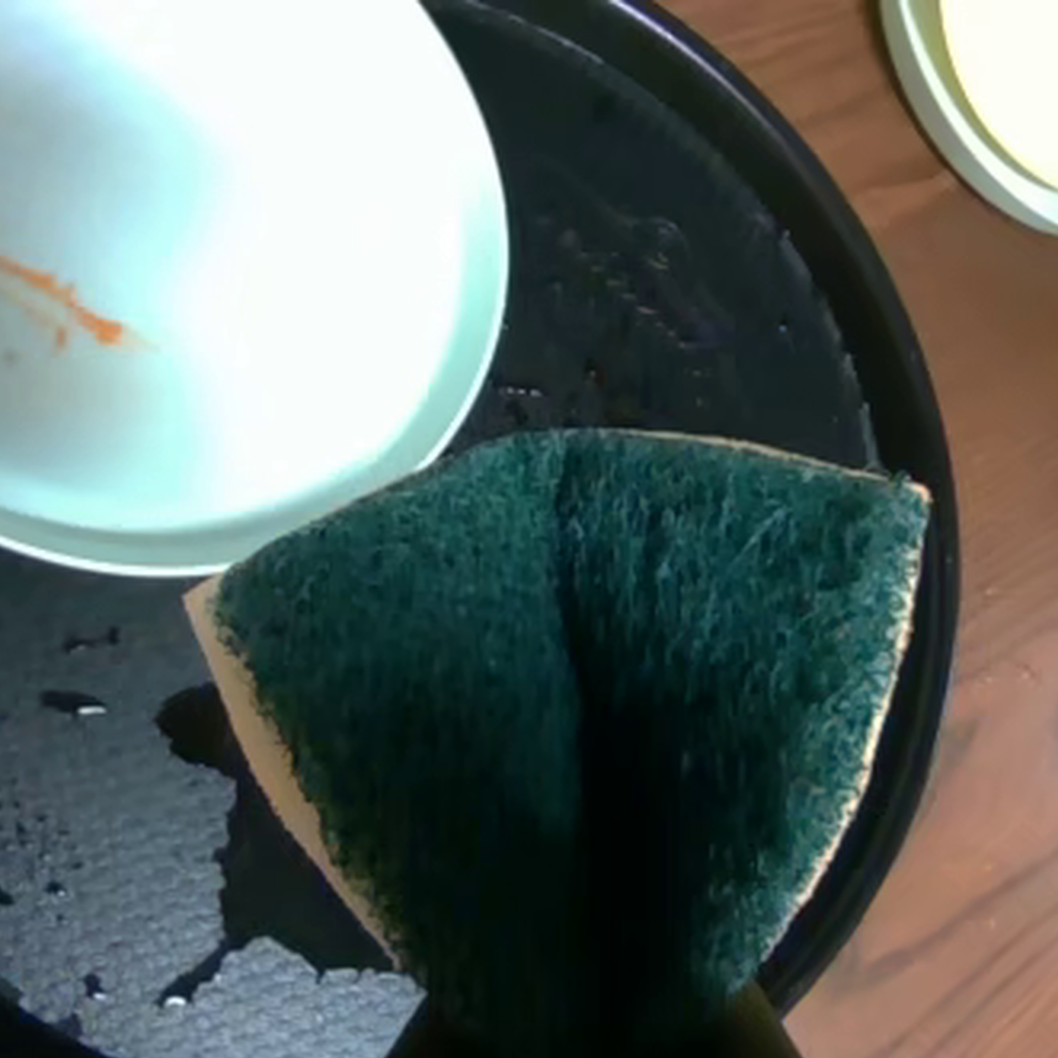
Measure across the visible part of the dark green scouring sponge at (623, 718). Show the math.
Actual size ≈ 5.0 cm
Edges: (335, 861), (919, 573)
Size in the image = sqrt((919 - 335)^2 + (861 - 573)^2) = 651 px
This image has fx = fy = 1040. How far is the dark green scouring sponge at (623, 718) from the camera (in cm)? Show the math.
Depth = focal length * actual size / size in the image = 1040 * 5.0 / 651 = 8.0 cm
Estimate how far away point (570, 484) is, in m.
0.088
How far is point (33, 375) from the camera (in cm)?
24.6
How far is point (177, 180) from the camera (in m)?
0.269
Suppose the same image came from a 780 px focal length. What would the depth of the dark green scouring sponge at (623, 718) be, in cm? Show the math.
Depth = focal length * actual size / size in the image = 780 * 5.0 / 651 = 6.0 cm
